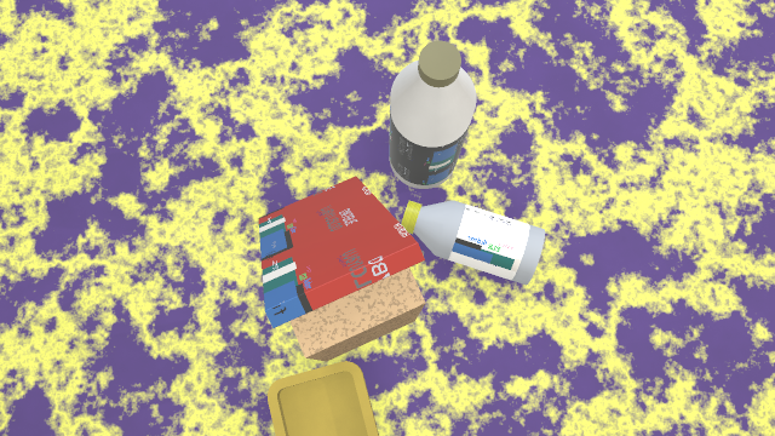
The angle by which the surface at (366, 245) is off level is 62°.
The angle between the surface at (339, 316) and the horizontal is 0°.
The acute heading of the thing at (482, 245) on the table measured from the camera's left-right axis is 18°.
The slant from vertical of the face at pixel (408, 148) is 0°.
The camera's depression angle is 77°.
